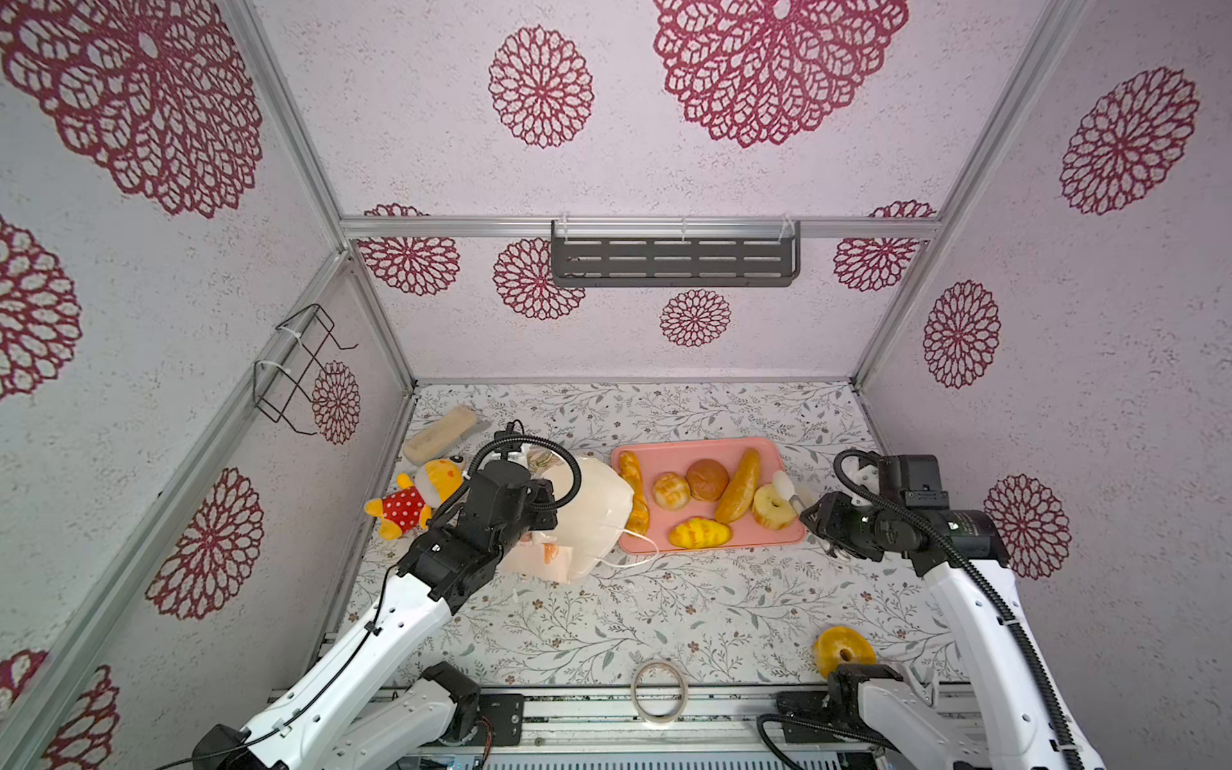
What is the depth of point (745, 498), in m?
0.970
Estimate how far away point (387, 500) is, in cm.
95.6
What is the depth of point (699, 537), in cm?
92.3
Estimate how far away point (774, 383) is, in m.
1.248
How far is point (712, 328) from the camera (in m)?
1.177
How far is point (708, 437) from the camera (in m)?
1.130
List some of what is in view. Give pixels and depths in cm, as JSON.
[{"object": "round orange fake bun", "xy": [708, 480], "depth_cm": 99.0}, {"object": "yellow fake croissant", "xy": [692, 532], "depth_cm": 92.9}, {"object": "small round glazed bun", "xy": [670, 491], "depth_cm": 98.2}, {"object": "pink plastic tray", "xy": [658, 459], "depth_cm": 108.7}]
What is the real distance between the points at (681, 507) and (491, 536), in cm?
52.4
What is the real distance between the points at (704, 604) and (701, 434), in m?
0.404
